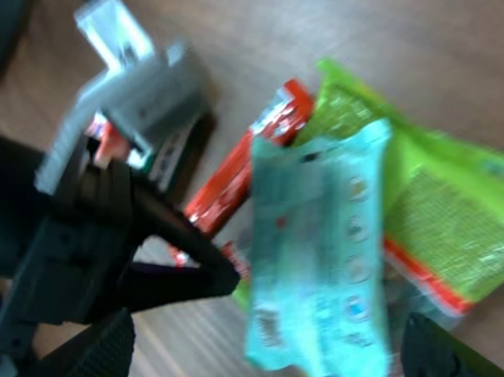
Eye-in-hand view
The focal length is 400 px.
- Would the gripper have to move left or right to meet the green packet?
- Right
- How far is it, along the gripper's heading, from the fingertips to the green packet?
- 9.1 cm
